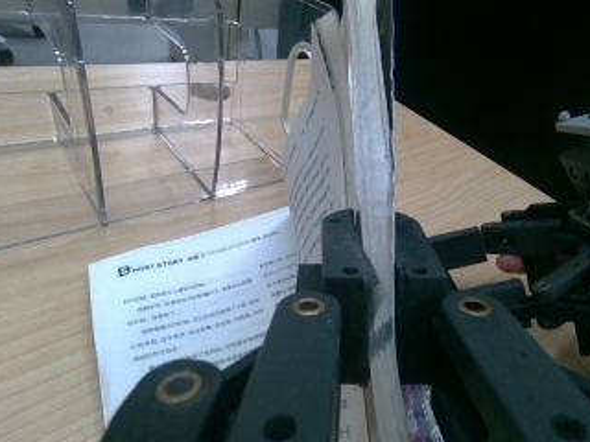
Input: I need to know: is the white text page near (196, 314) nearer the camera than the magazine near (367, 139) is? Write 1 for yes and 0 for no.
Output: 0
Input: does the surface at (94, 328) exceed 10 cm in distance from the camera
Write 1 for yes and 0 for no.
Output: 1
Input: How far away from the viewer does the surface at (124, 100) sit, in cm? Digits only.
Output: 36.5
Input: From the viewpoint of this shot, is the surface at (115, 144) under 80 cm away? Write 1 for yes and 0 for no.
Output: 1
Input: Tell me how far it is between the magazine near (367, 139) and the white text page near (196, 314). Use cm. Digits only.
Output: 17.1
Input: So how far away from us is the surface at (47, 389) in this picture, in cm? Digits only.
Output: 19.4
